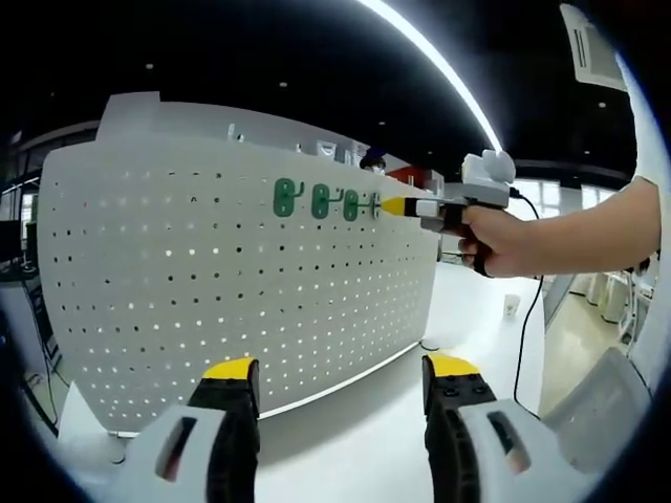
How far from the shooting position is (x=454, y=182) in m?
4.709

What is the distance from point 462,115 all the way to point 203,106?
11.878 ft

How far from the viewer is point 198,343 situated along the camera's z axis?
0.198m

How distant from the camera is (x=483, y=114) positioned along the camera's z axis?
6.365ft

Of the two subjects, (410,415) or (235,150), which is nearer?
(235,150)

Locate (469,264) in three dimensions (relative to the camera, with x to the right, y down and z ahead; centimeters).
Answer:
(18.4, 1.1, 27.6)

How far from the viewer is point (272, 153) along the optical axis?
223 mm

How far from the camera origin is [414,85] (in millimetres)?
2021

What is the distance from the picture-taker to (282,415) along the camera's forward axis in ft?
0.899

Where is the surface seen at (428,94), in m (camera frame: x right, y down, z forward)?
(1.170, -2.128, 2.168)

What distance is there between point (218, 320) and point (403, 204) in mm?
268

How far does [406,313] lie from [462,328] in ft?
0.992

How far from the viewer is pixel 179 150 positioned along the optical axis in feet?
0.520

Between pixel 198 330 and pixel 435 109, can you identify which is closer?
pixel 198 330

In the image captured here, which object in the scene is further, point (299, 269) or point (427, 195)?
point (427, 195)

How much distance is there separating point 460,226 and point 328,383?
323mm

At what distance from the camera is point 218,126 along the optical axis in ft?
6.892

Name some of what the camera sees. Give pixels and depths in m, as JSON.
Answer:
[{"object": "white desk", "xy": [377, 430], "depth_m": 0.253}]
